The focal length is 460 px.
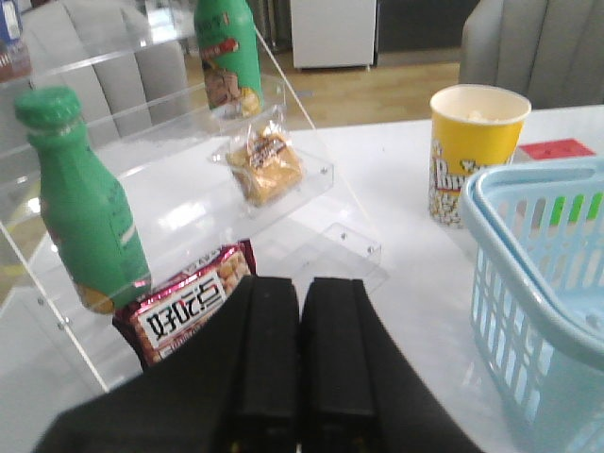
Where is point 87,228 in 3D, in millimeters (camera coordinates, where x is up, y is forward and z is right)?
(-19, 371, -171)

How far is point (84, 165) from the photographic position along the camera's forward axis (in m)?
0.358

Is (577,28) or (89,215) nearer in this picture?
(89,215)

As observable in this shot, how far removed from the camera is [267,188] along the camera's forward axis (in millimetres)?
525

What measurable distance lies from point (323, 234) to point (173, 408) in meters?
0.603

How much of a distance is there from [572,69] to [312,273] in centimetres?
141.8

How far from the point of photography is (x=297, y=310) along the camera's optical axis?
0.331ft

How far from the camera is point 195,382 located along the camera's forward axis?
72 mm

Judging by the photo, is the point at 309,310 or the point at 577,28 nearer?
the point at 309,310

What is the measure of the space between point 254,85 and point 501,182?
0.940 feet

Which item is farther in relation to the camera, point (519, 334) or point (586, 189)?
point (586, 189)

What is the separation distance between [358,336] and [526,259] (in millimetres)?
292

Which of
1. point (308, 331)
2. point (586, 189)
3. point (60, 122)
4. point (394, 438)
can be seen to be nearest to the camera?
point (394, 438)

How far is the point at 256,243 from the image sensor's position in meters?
0.661

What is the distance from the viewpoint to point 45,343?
1.755 ft

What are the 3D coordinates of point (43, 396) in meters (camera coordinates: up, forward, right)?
(-0.196, 0.478, -0.266)

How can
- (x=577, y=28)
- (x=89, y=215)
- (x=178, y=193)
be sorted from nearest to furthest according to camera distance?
1. (x=89, y=215)
2. (x=178, y=193)
3. (x=577, y=28)

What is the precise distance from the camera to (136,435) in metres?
0.061

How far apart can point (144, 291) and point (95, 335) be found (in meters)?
0.168

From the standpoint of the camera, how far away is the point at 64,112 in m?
0.328

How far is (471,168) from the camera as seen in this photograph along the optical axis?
59.2 cm

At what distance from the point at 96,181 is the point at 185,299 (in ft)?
0.421

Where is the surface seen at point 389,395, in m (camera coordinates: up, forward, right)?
(-0.030, 0.074, 0.014)
